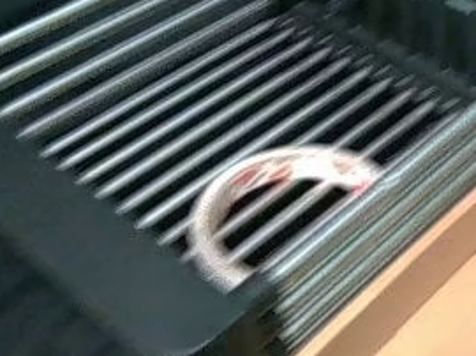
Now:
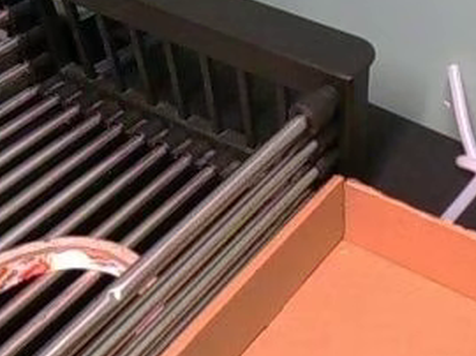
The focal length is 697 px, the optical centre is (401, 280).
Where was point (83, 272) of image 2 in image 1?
[317, 182]
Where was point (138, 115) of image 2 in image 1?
[365, 50]
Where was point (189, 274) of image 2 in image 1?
[440, 180]
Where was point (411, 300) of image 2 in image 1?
out of view
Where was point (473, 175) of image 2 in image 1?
out of view
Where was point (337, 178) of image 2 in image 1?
out of view
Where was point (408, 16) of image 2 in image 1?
out of view
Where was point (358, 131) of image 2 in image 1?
out of view
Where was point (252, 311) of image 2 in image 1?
out of view
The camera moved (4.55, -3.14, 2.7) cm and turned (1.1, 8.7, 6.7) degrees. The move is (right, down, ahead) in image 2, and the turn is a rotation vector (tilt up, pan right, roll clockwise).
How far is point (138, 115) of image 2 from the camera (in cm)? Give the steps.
Match in image 1: (365, 50)
Lens distortion: small
Corrected for the turn = (365, 50) rotated by (-1.1, -8.7, -6.7) degrees = (231, 72)
Shift in x = 231 − 138 = 93 px
Pixels from centre = 231 − 401 = -170 px
Depth = (focal length × move right − pixels from centre × move ahead) / shift = (697 × 4.55 − (-170) × 2.7) / 93 = (3171.35 − (-459)) / 93 = 3630.35 / 93 = 39.0 cm
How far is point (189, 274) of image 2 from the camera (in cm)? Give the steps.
Match in image 1: (440, 180)
Lens distortion: small
Corrected for the turn = (440, 180) rotated by (-1.1, -8.7, -6.7) degrees = (323, 196)
Shift in x = 323 − 189 = 134 px
Pixels from centre = 323 − 401 = -78 px
Depth = (focal length × move right − pixels from centre × move ahead) / shift = (697 × 4.55 − (-78) × 2.7) / 134 = (3171.35 − (-210.6)) / 134 = 3381.95 / 134 = 25.2 cm
